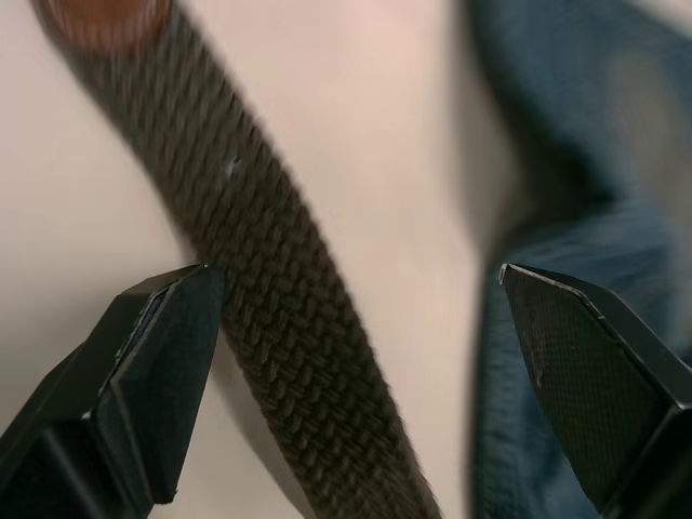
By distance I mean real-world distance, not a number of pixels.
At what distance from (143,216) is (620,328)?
0.107m

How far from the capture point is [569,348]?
0.075 metres

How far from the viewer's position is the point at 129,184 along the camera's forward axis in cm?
11.0

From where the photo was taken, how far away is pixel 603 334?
0.067 m

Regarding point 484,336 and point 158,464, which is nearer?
point 158,464

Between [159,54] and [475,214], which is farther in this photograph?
[475,214]

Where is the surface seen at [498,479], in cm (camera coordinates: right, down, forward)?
(5.4, 7.7, 14.8)

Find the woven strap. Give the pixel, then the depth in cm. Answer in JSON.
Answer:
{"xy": [282, 345], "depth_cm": 10.7}

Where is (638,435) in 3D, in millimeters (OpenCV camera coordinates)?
(42, 25, 60)

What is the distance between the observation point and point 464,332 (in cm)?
15.9

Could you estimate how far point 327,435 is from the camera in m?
0.111

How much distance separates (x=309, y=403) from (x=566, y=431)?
5.9 centimetres

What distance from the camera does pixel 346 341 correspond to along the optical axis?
11.0cm

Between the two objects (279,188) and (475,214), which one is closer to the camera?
(279,188)

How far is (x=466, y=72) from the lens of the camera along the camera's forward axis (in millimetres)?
184

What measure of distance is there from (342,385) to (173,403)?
0.158 feet

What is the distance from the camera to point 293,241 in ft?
0.349

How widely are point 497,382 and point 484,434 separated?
0.061ft
